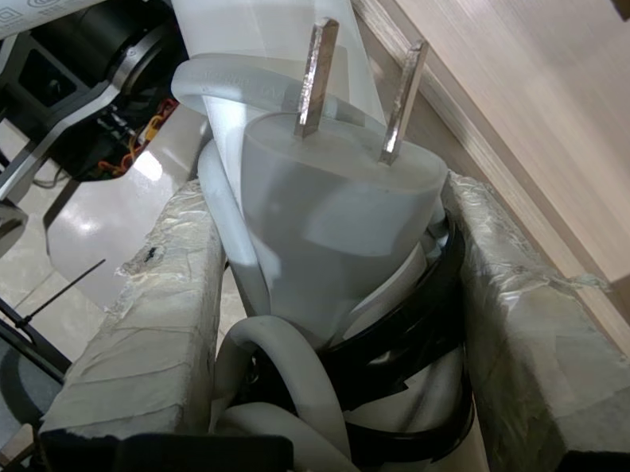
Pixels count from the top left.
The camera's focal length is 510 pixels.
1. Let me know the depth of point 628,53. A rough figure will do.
18 inches
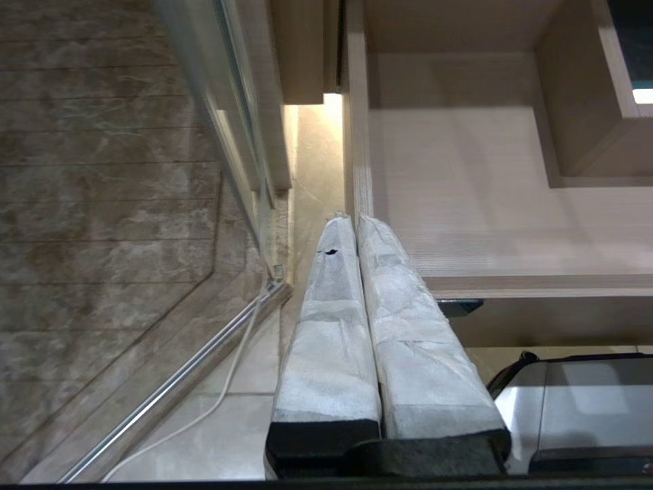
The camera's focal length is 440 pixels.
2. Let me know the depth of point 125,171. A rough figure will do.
29 inches
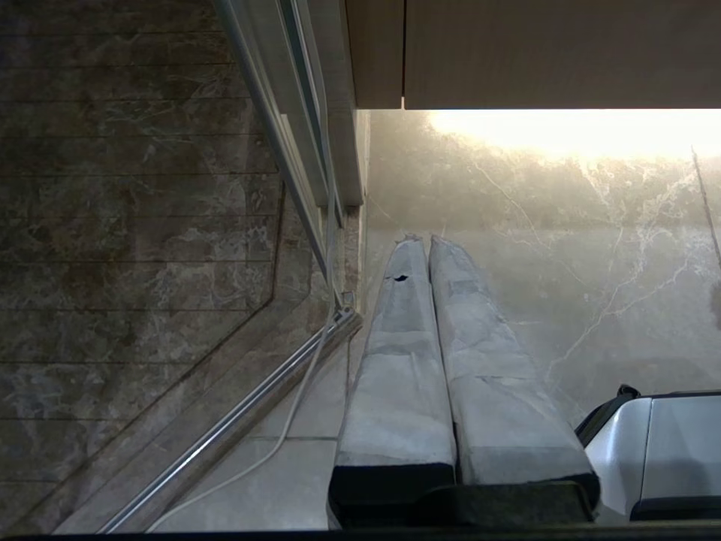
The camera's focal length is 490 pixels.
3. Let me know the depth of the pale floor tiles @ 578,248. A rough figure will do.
27 inches
